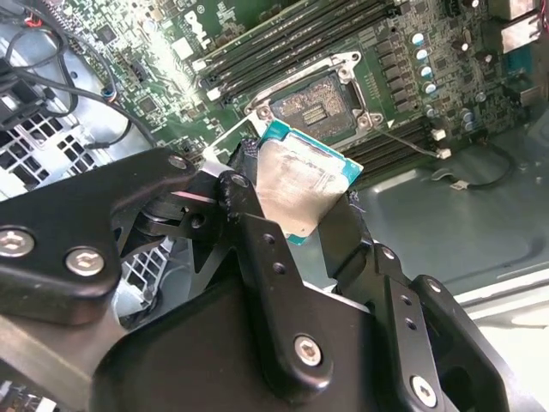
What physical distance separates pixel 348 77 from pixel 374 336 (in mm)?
230

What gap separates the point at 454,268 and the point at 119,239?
0.714 feet

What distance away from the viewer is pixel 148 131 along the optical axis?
0.293m

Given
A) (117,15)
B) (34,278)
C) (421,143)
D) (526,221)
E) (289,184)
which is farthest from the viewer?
(421,143)

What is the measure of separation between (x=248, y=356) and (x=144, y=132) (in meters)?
0.266

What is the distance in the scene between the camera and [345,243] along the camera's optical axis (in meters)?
0.133

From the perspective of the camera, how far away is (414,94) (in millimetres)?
278

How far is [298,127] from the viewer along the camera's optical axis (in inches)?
11.55

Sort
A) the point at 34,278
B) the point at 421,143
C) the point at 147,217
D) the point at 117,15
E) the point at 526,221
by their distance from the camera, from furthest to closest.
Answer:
the point at 421,143 → the point at 117,15 → the point at 526,221 → the point at 147,217 → the point at 34,278

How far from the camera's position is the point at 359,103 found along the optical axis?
0.921 feet

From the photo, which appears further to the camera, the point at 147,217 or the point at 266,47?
the point at 266,47

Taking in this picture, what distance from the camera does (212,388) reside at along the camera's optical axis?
0.182 feet

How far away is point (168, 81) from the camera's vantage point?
0.276 meters

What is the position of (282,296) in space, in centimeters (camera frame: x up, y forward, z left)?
(-1.9, 7.1, -0.2)

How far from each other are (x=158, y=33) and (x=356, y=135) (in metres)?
0.179

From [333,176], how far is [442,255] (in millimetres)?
143

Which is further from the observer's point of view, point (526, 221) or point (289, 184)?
point (526, 221)

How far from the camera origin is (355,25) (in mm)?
249

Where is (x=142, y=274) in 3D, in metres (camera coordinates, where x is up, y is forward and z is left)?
(-0.067, 0.328, 0.126)

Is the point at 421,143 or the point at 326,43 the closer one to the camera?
the point at 326,43

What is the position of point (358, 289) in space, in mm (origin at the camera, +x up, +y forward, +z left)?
(-27, 108, -27)

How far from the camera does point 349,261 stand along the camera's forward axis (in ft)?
0.417

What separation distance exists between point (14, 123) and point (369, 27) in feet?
0.838
